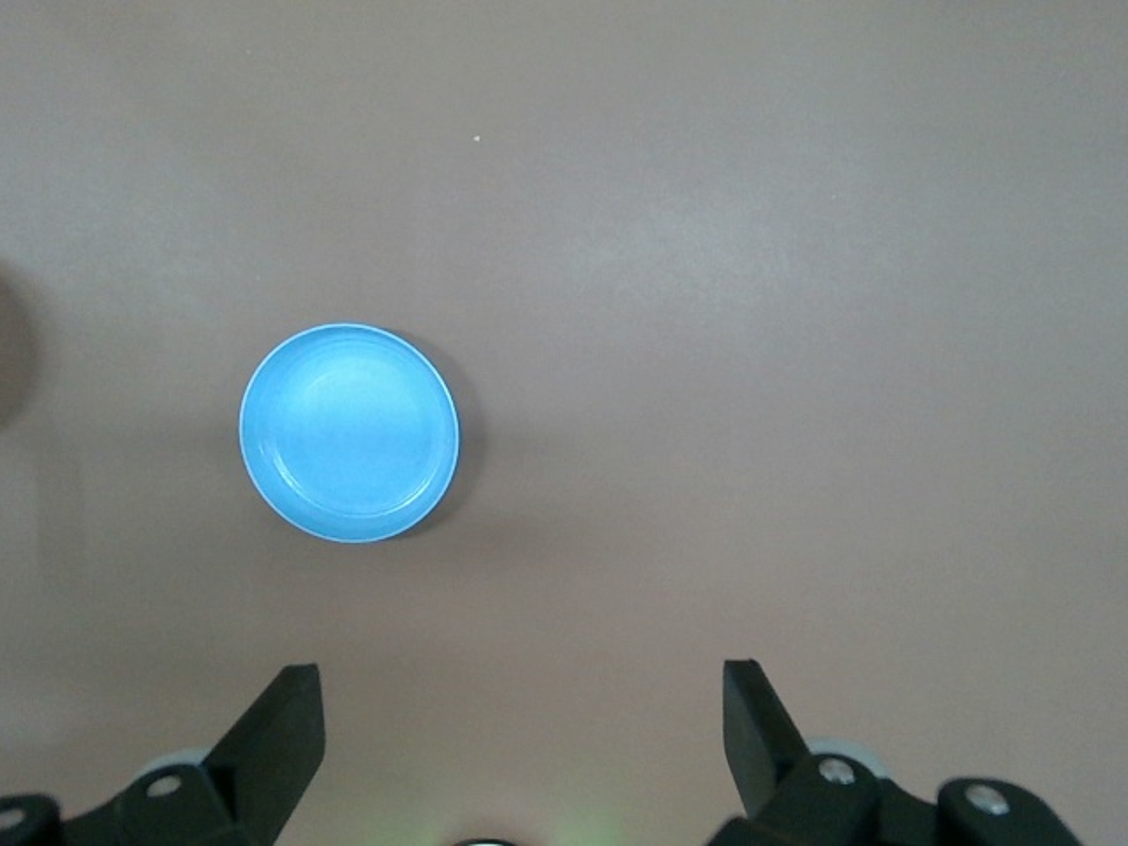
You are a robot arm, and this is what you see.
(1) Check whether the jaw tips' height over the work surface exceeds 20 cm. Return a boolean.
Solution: true
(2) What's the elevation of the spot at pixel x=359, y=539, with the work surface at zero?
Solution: 2.2 cm
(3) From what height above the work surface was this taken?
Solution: 61.3 cm
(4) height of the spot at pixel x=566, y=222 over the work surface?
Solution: 0.0 cm
